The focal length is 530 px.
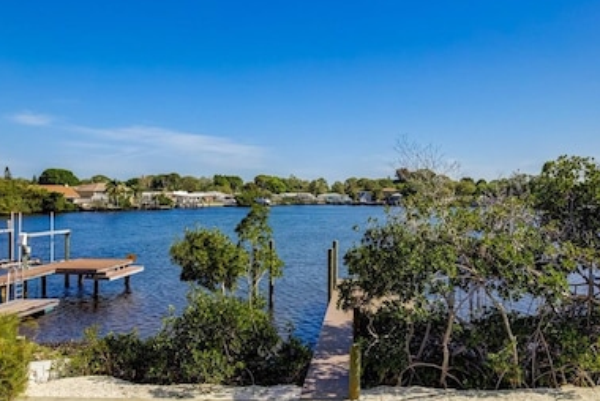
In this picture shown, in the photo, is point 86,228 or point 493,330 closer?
point 493,330

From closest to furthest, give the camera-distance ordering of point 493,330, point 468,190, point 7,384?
point 7,384 < point 493,330 < point 468,190

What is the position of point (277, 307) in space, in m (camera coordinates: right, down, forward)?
(-0.77, 4.03, 20.33)

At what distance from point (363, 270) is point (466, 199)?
8.08ft

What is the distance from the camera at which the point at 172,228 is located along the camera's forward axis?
63781 mm

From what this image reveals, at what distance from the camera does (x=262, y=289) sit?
23.1m

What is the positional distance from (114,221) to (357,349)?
73.4 m

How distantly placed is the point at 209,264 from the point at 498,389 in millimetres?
7087

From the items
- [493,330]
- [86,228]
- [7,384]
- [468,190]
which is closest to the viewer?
[7,384]

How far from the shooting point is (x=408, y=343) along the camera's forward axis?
29.6 ft

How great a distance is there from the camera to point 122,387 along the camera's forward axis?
374 inches

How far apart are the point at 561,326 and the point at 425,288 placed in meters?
2.70

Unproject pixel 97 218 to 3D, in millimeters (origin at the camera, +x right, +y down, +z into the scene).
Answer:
(-29578, 2798, 83983)

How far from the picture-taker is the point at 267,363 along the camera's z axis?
32.7ft

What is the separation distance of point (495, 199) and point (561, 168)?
1.28 metres

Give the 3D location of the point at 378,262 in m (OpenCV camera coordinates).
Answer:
(1.32, 1.04, 8.76)

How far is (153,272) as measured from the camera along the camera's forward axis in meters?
30.3

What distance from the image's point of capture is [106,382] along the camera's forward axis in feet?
32.2

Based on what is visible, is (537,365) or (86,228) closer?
(537,365)

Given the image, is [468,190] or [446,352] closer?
[446,352]

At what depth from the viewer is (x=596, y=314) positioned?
30.0ft

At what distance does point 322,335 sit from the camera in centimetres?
1273

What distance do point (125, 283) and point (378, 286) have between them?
19.7m
